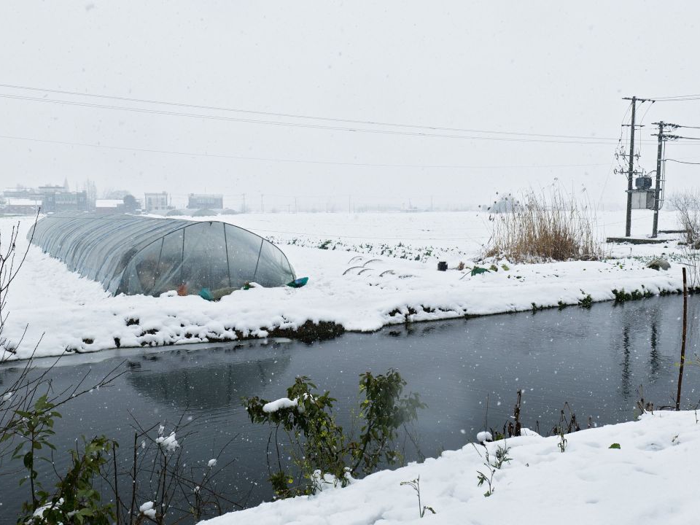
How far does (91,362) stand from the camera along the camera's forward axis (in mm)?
9443

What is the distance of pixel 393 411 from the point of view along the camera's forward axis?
16.2ft

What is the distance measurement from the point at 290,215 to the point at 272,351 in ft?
212

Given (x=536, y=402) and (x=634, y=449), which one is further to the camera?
(x=536, y=402)

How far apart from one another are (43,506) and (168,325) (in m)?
7.23

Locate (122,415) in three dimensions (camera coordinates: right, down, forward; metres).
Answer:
(-2.73, 1.85, 7.02)

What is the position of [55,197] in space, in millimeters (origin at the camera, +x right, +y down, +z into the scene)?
(-36507, -8014, 72822)

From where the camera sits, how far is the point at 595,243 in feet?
73.5

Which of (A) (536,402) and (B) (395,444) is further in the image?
(A) (536,402)

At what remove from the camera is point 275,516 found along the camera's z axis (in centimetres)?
416

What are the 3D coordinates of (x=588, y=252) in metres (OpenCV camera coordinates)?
(8.84, -0.36, 20.41)

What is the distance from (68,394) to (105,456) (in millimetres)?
2315

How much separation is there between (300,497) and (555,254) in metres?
17.6

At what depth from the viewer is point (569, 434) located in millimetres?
5342

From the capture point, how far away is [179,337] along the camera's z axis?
10.6m

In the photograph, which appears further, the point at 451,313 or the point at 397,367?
the point at 451,313

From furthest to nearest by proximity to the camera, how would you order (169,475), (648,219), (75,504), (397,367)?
(648,219) → (397,367) → (169,475) → (75,504)

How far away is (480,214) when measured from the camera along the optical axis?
72741 millimetres

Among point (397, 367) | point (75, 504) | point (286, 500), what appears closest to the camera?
point (75, 504)

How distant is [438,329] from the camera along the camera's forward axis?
11.6 metres

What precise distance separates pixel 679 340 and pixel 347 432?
289 inches

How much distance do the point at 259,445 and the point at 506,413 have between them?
2925 millimetres

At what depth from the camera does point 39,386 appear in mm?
8095
